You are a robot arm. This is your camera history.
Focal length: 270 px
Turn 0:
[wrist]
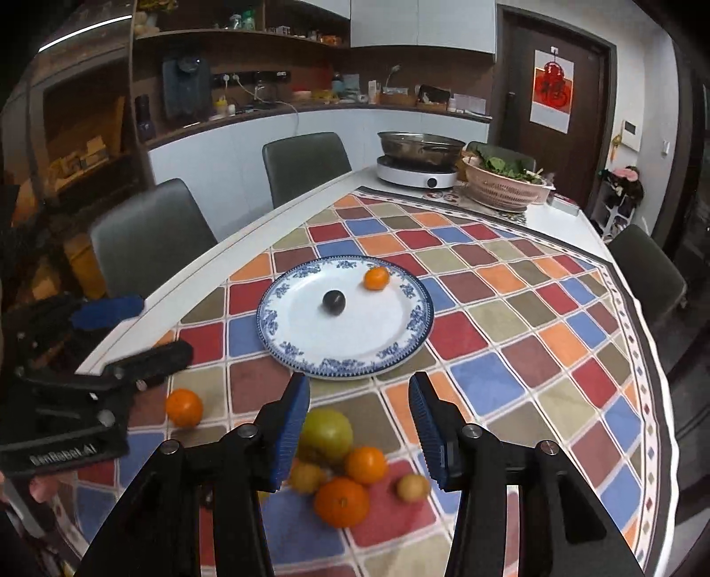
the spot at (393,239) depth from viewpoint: 485 mm.
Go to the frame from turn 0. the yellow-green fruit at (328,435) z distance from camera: 185 mm.
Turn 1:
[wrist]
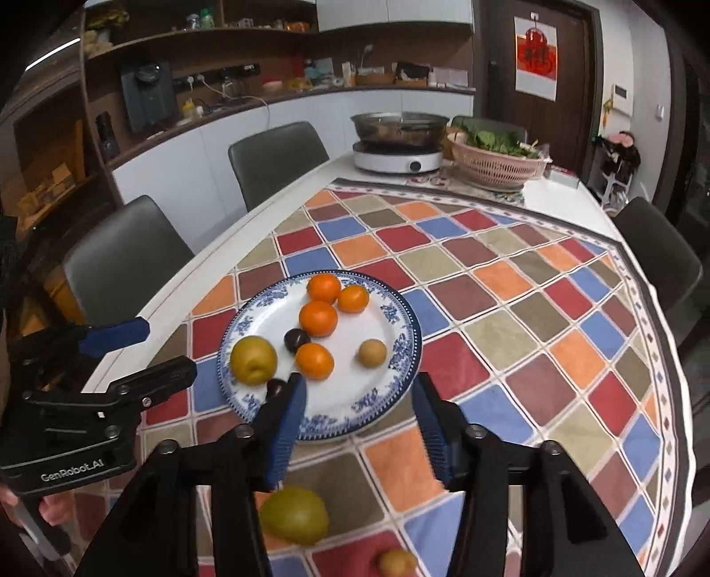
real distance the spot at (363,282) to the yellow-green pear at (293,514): 261 mm.
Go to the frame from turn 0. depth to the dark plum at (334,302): 322 mm.
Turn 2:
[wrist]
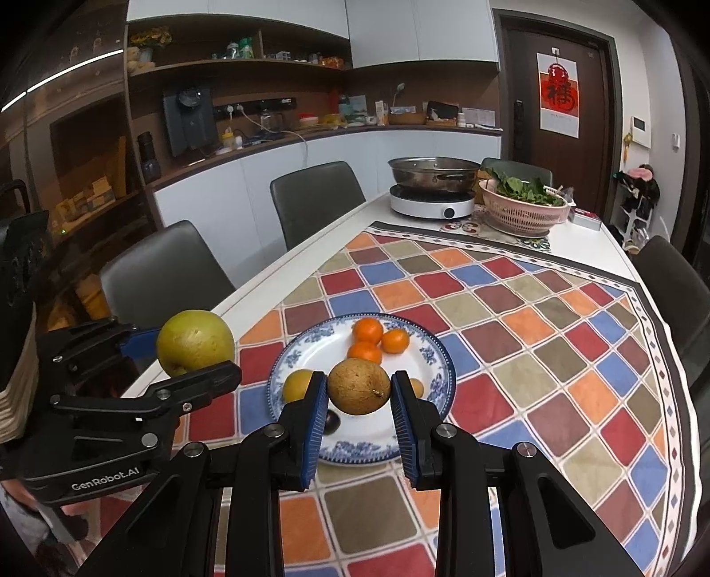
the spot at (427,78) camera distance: 1439 mm.
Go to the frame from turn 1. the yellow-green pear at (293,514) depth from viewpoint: 136 mm.
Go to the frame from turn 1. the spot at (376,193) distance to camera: 555 mm.
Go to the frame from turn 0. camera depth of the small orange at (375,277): 359 mm.
